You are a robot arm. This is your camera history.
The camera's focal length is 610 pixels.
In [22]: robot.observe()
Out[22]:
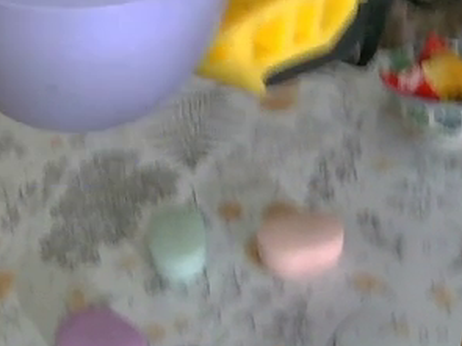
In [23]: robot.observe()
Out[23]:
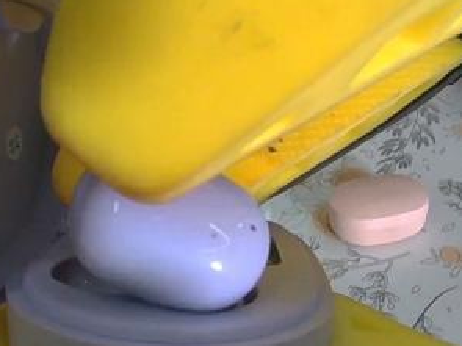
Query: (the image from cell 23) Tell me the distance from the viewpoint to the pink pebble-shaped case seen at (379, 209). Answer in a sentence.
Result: The distance from the camera to the pink pebble-shaped case seen at (379, 209) comes out to 0.357 m.
